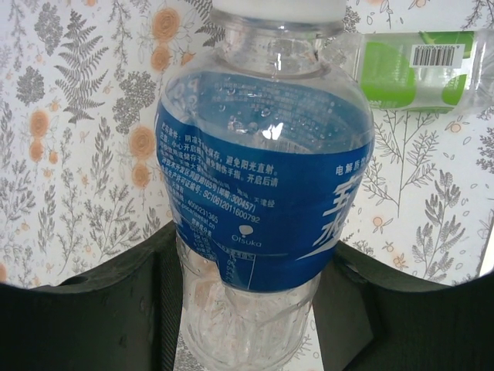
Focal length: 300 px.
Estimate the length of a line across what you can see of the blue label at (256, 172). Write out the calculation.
Real size ≈ 5.8 cm
Edges: (235, 287), (273, 82)
Size in pixels = √((273 − 235)² + (287 − 82)²) = 208 px
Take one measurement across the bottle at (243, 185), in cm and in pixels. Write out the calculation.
Real size ≈ 5.2 cm
Edges: (166, 185), (357, 185)
Size in pixels = 357 − 166 = 191 px
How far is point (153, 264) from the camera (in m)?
0.095
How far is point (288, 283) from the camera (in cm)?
8.7
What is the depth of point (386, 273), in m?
0.079
